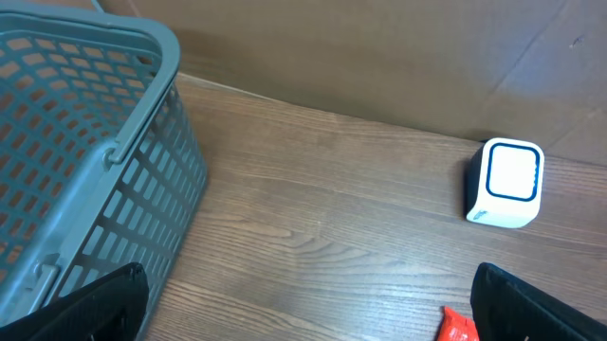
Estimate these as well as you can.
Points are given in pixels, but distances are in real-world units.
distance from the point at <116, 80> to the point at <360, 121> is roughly forty-two centimetres
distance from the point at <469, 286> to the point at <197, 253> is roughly forty-four centimetres
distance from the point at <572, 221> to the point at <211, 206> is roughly sixty-two centimetres
